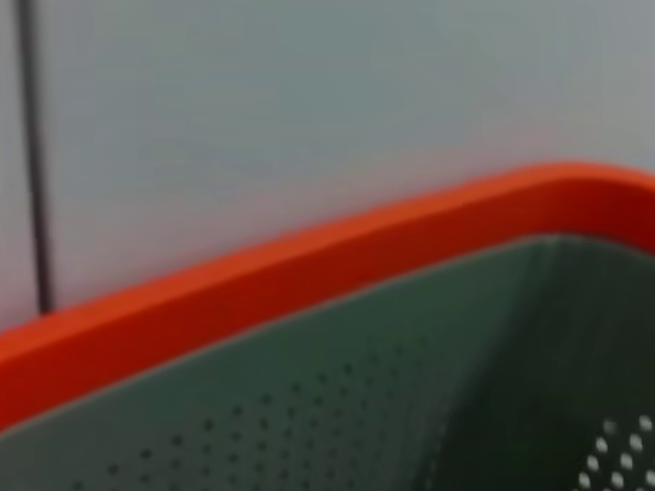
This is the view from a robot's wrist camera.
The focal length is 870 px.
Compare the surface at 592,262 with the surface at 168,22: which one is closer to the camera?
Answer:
The surface at 168,22
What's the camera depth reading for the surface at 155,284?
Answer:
Around 21.7 cm
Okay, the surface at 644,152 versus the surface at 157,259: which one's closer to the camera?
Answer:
The surface at 157,259
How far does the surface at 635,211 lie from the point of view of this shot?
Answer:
Around 28.6 cm
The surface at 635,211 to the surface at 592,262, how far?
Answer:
Around 2.3 cm
